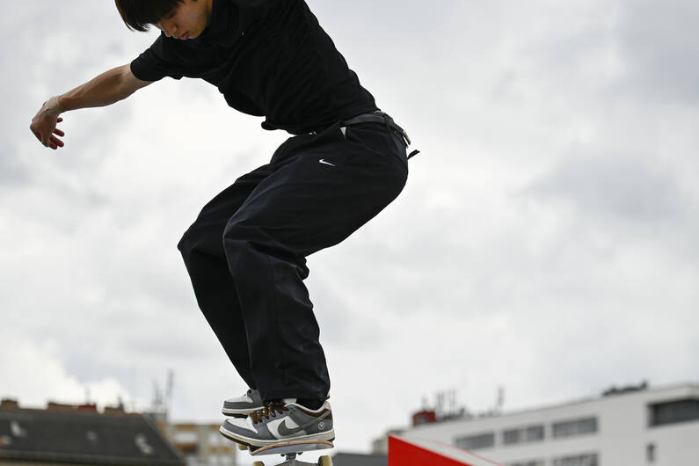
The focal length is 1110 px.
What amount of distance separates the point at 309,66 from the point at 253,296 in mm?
870

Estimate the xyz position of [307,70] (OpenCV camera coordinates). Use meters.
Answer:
(-0.15, -0.58, 3.91)

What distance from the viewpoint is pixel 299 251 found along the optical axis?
382 cm

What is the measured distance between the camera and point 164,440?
68120 mm

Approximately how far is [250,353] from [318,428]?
0.36m

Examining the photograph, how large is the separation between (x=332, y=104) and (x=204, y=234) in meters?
0.66

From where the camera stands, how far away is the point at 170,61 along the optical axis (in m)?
4.05

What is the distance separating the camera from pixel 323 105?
3938mm

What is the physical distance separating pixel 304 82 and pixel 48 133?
127 cm

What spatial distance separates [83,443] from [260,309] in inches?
2533

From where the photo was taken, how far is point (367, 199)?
3912 millimetres

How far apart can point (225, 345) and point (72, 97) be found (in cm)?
125

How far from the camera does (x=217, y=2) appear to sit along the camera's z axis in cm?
379

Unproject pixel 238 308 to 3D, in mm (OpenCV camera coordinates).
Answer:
(-400, 271, 3990)

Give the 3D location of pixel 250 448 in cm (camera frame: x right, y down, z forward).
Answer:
(-33, 71, 368)

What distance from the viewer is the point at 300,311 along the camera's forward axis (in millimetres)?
3640

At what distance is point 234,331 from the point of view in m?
4.00

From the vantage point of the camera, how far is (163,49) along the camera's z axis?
4044 mm
